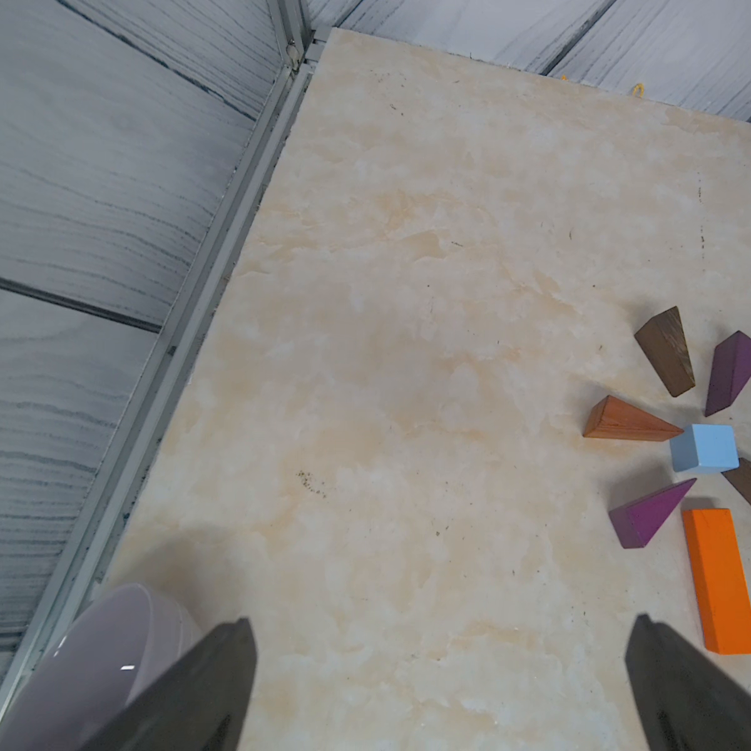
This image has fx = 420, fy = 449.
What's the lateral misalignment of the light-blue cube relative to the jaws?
Right 19.5 cm.

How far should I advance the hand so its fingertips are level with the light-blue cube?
About 19.0 cm.

